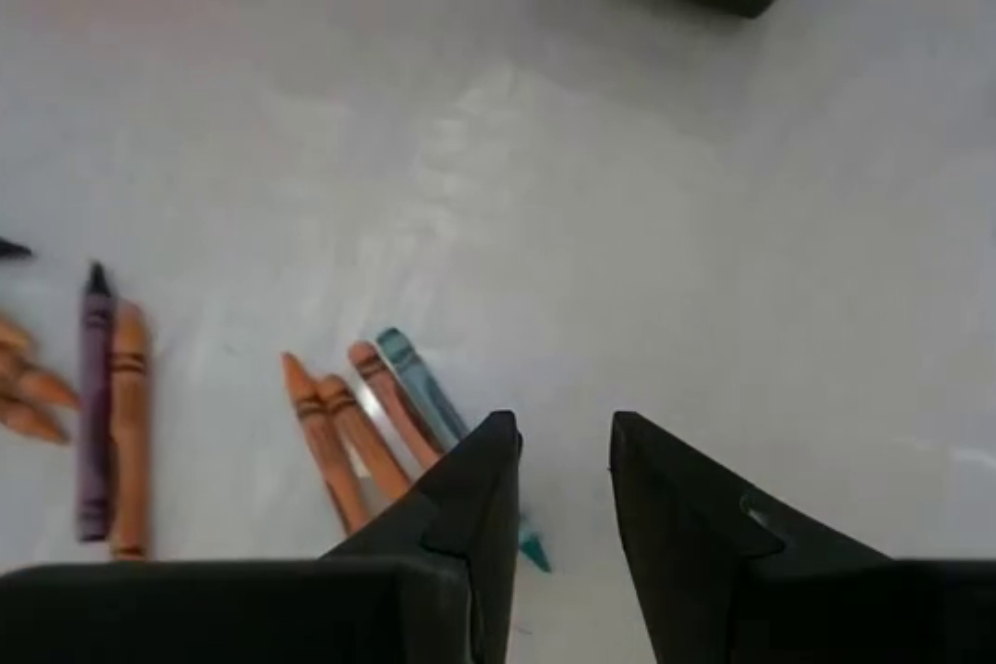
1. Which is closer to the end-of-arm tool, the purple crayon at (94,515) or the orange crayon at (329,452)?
the orange crayon
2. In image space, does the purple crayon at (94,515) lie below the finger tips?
yes
